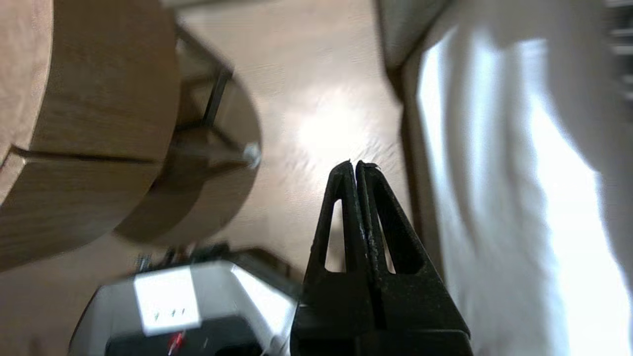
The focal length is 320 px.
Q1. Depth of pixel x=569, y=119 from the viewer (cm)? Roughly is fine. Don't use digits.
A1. Twenty-one centimetres.

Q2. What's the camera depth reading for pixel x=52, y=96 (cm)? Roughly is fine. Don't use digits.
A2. Twenty-one centimetres.

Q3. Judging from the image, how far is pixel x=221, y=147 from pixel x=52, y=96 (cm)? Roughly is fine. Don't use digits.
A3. Sixty-three centimetres.

